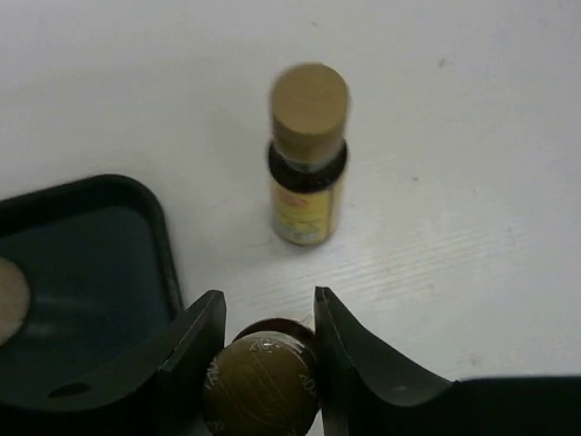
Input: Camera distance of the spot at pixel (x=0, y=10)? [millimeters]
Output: 353 mm.
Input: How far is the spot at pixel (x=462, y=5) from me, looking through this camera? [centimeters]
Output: 35 cm.
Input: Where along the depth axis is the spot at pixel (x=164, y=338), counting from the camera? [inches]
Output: 4 in.
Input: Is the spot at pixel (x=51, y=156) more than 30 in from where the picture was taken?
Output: No.
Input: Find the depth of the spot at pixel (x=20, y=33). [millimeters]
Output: 347 mm.
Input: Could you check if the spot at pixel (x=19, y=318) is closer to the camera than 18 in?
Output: Yes.
